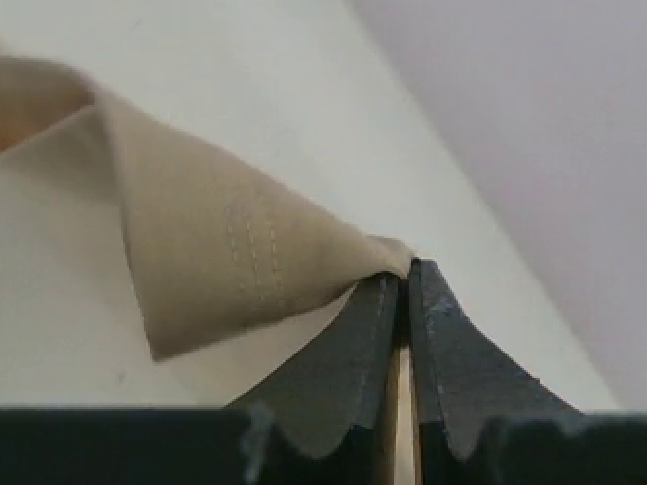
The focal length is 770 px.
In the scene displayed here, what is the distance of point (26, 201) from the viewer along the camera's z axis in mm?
516

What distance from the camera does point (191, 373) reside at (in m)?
0.566

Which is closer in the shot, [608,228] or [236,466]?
[236,466]

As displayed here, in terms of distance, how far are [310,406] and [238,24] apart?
624 millimetres

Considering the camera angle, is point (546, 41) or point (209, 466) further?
point (546, 41)

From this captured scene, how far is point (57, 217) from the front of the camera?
0.527 meters

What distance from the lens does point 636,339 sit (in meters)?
0.868

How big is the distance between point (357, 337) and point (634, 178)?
689 mm

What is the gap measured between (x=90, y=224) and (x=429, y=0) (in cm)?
37.7

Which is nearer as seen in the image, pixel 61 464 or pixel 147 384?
pixel 61 464

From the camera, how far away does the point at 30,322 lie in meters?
0.503

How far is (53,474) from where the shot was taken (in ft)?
0.113

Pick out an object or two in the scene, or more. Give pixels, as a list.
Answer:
- cloth (203, 244)

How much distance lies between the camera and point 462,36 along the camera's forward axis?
0.715 meters

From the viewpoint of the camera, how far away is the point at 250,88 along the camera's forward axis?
2.156ft

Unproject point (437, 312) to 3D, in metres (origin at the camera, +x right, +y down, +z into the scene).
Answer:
(0.016, 0.010, 0.110)

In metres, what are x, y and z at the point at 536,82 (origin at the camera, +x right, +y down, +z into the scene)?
(0.202, -0.153, 0.705)

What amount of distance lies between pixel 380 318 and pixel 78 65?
1.652ft
